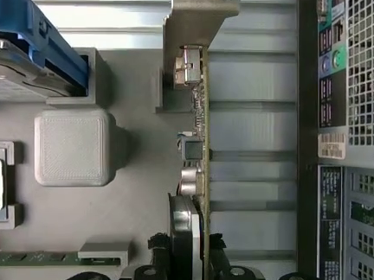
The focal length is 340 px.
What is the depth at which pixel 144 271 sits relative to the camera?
10.9 centimetres

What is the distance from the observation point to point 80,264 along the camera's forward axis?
0.770 ft

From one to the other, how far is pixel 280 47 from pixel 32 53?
0.660ft

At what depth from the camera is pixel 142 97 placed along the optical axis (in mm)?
265

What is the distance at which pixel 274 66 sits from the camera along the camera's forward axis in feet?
0.905

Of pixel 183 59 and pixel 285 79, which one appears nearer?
pixel 183 59

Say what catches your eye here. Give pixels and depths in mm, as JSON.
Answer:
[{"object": "grey parts tray", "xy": [134, 216], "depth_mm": 264}, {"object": "gpu", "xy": [195, 147], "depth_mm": 148}, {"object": "plain grey block", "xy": [74, 147], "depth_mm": 122}, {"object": "silver end bracket", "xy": [196, 14], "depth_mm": 117}, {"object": "memory stick", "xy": [22, 258], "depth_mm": 239}]

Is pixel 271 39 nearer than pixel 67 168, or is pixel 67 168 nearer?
pixel 67 168

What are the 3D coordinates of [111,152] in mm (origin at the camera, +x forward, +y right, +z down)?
(127, -29, 5)

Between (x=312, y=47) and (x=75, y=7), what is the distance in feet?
0.613

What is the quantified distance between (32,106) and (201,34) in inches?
6.96

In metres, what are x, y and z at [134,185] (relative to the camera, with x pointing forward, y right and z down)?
(0.264, -0.041, 0.035)

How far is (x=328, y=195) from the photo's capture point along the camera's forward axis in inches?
10.26

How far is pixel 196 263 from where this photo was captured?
0.430ft

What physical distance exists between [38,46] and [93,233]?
169 mm

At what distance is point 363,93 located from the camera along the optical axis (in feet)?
0.673

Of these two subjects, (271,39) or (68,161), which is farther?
(271,39)

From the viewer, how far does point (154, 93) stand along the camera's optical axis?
0.762 ft
